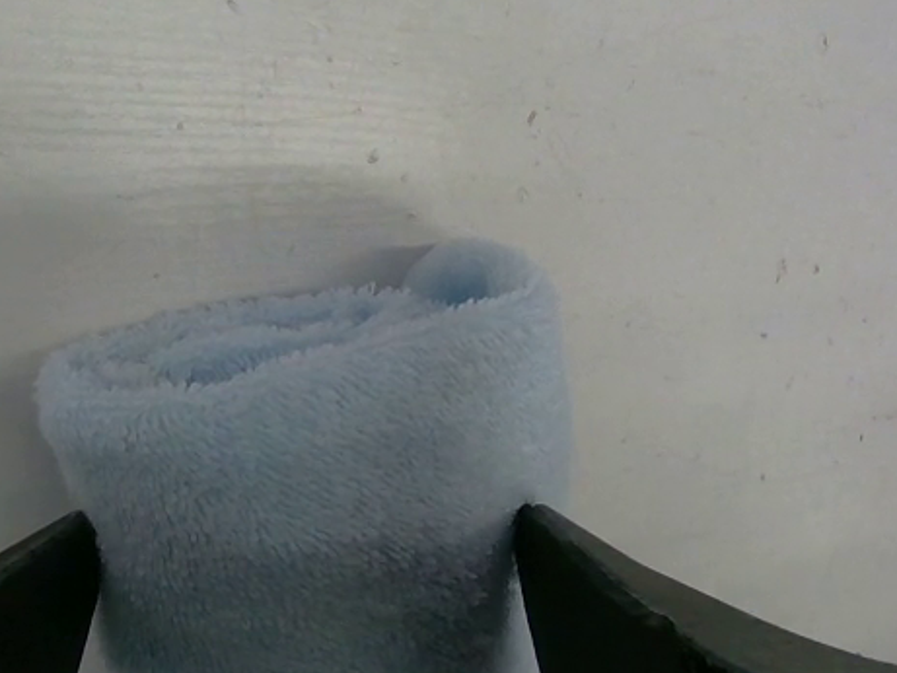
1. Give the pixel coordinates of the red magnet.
I'd need a view that shows the red magnet, and this one doesn't.
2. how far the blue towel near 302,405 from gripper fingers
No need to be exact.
32 mm away.
